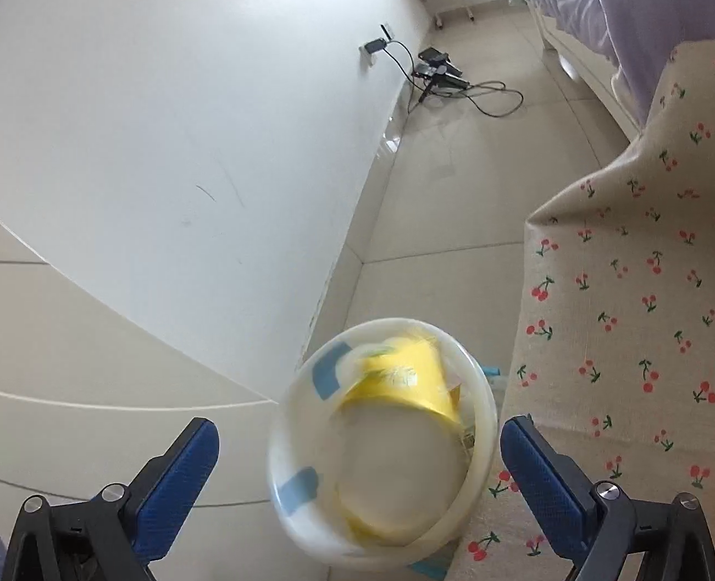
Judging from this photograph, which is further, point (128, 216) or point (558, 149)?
point (558, 149)

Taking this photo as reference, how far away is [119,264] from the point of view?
355mm

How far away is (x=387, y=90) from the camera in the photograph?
3.491 feet

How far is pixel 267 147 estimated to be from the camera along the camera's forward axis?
1.945 ft

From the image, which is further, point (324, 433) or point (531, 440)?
point (324, 433)

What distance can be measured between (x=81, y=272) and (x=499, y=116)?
43.22 inches

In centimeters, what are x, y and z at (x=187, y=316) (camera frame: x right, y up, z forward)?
(-24.0, -3.2, 43.5)

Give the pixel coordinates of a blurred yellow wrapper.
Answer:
[403, 377]

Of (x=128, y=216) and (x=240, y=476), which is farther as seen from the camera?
(x=128, y=216)

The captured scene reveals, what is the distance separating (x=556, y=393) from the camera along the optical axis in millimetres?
155

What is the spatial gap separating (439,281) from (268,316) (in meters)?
0.33

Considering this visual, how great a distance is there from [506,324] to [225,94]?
0.64 metres

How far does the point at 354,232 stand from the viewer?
2.594 ft

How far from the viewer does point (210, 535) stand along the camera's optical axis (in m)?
0.28

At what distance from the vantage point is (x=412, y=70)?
50.11 inches

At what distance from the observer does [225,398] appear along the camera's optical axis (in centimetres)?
35.3

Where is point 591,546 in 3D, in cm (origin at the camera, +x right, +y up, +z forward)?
(4.9, -5.1, 4.2)

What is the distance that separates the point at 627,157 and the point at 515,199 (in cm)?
56.6
